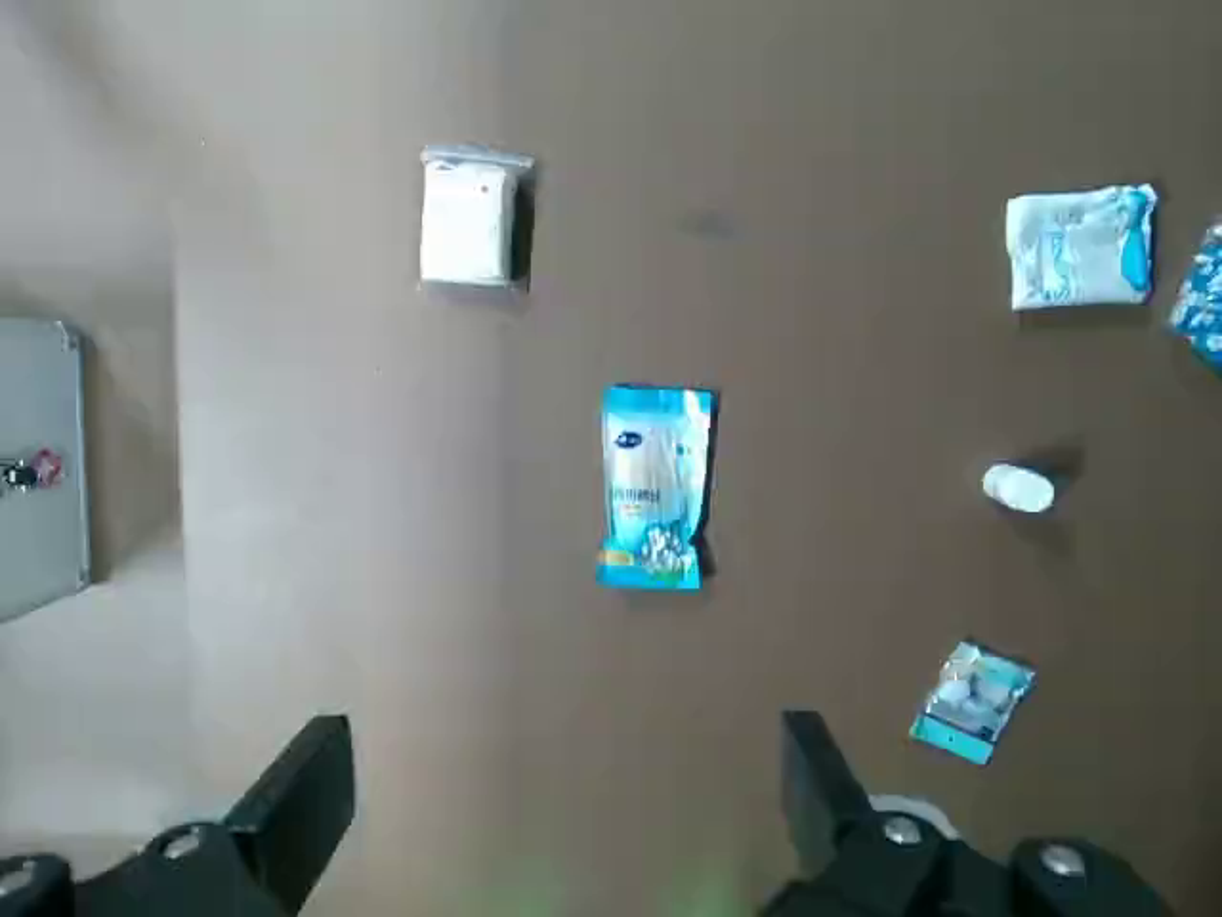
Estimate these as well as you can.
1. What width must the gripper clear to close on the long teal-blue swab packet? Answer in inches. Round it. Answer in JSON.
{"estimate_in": 3}
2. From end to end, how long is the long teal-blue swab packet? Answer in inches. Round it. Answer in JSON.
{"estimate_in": 7}
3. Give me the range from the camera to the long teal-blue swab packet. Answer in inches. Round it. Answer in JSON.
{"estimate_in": 25}
